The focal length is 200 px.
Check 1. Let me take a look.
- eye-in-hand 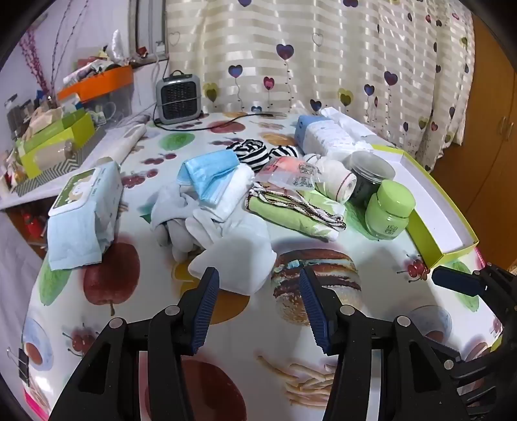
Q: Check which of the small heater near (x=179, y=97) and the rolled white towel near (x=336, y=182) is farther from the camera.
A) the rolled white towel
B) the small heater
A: B) the small heater
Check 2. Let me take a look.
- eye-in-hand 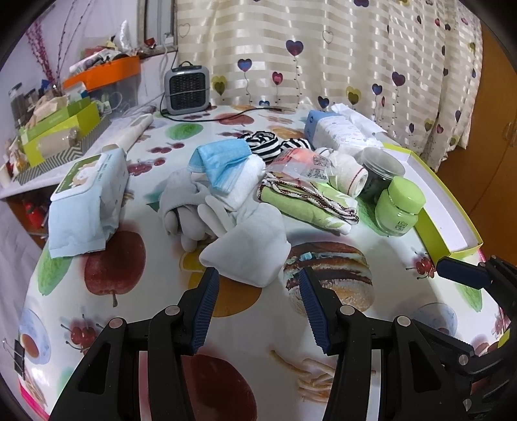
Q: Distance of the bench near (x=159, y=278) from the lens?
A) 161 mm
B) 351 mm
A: A) 161 mm
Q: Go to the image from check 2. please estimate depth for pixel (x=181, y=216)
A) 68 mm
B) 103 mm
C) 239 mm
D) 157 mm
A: D) 157 mm
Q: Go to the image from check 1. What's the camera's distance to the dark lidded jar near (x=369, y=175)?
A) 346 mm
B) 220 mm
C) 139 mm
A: B) 220 mm
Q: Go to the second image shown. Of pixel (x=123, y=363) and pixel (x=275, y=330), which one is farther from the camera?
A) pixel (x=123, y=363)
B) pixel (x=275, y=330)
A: B) pixel (x=275, y=330)
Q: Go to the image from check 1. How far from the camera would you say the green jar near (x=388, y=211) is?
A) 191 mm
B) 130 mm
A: A) 191 mm
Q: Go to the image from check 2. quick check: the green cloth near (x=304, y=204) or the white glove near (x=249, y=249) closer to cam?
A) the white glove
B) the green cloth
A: A) the white glove
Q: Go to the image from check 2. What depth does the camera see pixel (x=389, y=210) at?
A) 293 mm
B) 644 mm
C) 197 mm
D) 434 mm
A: C) 197 mm
